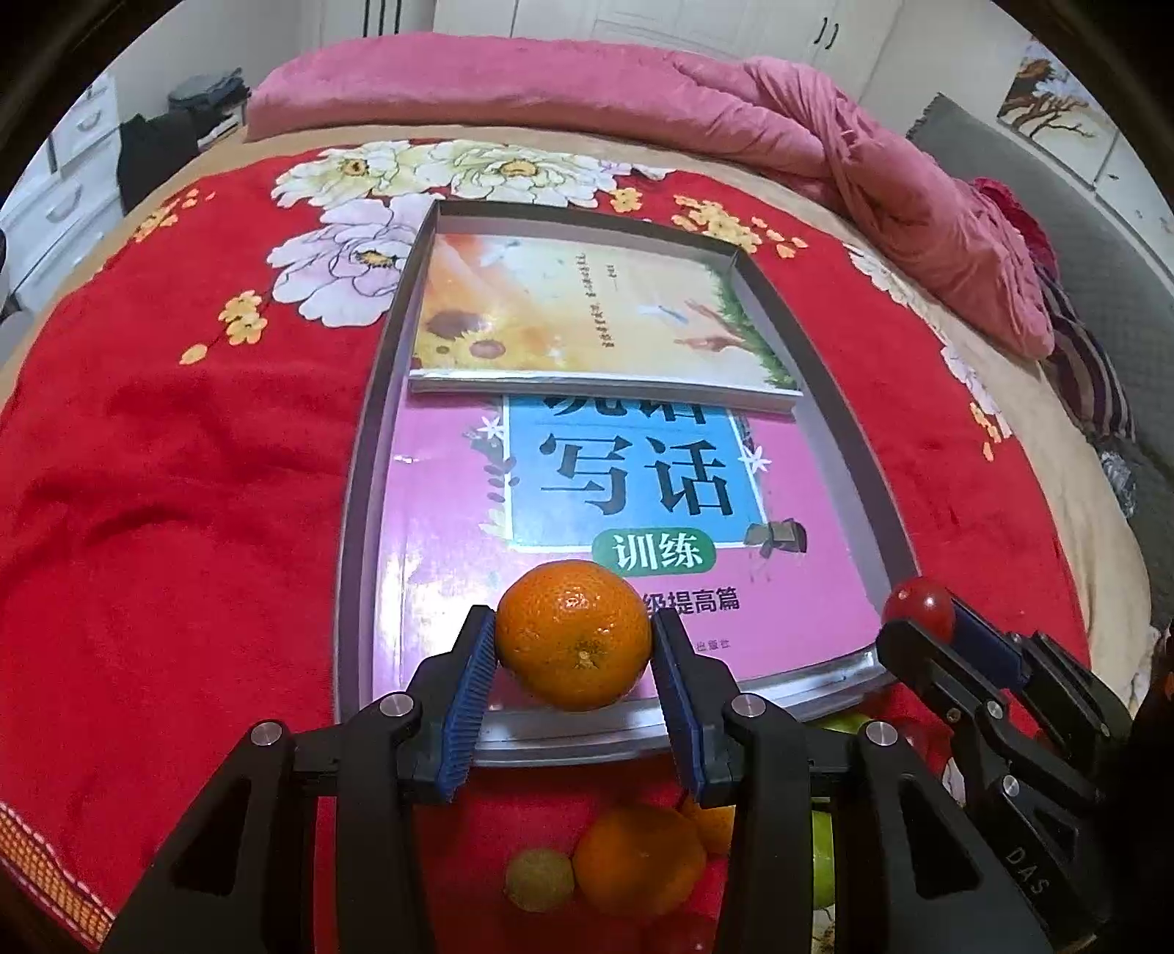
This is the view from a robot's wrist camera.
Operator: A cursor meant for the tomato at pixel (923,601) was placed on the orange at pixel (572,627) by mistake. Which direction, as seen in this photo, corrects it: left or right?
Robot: right
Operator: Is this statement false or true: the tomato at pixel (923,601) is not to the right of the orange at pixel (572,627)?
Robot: false
